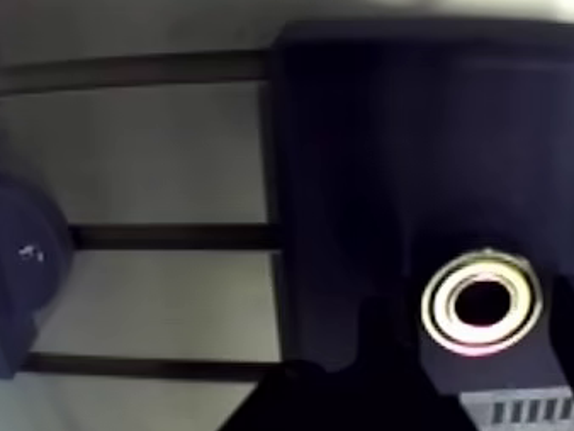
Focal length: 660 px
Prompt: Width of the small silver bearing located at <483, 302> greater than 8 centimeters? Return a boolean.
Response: False

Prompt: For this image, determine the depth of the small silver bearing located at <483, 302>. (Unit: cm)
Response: 18.0

